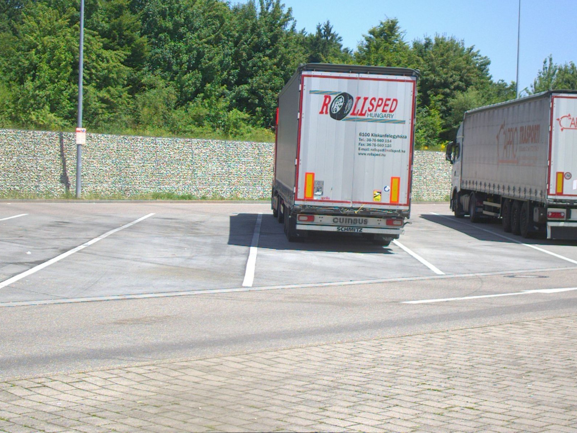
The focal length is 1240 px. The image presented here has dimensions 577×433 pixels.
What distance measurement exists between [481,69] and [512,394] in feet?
209

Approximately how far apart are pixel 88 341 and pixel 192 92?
45.4 m

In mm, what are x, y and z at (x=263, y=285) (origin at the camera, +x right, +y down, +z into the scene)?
(-387, 1074, 19200)

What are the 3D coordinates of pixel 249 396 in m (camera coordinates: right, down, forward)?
(-0.26, 1.19, 8.24)

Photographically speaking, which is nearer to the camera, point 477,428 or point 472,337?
point 477,428

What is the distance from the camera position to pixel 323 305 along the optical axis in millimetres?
15925

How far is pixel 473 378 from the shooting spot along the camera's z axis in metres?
9.32

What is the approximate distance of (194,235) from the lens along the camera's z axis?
2997cm

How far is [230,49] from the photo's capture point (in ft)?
190

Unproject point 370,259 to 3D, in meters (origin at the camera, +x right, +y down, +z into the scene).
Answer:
(1.65, 0.87, 24.79)

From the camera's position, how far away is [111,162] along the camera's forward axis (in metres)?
49.5

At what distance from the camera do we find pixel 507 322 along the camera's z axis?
13906mm

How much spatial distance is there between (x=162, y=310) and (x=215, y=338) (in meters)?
2.99

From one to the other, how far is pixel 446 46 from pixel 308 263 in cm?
5175

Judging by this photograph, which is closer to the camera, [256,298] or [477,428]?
[477,428]

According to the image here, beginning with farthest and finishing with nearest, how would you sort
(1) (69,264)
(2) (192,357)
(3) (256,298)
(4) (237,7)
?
1. (4) (237,7)
2. (1) (69,264)
3. (3) (256,298)
4. (2) (192,357)

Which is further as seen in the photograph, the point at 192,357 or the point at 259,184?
the point at 259,184

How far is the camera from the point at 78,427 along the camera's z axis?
7.13 meters

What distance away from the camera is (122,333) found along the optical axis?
1250 cm

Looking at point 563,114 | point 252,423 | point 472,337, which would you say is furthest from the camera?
point 563,114

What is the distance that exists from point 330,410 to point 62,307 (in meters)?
8.13

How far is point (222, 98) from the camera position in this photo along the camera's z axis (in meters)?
57.1

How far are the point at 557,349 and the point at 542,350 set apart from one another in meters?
0.17
